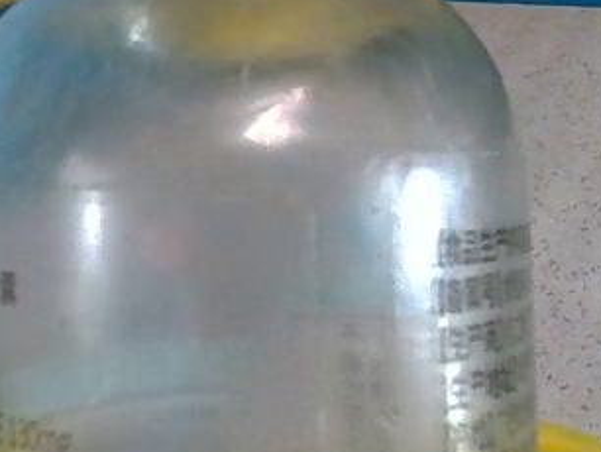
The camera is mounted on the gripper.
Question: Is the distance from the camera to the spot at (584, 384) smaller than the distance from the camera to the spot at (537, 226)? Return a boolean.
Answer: true

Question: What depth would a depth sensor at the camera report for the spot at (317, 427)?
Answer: 52 millimetres

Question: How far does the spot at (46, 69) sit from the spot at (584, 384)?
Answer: 323 millimetres

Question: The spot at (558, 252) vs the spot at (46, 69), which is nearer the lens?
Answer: the spot at (46, 69)

